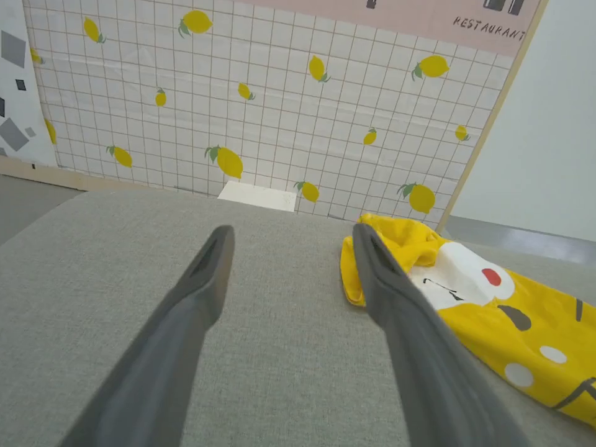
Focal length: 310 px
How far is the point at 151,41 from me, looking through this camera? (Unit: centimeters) The camera is 73.1 cm from the point at 151,41.
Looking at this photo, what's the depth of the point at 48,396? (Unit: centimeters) 18.5 cm.
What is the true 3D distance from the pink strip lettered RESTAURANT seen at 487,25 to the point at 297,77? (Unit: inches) My estimate is 17.8 in.
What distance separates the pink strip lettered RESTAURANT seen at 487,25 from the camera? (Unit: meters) Approximately 0.687 m.
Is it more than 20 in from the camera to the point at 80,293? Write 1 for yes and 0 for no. 0
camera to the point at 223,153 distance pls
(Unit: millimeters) Approximately 888 mm.
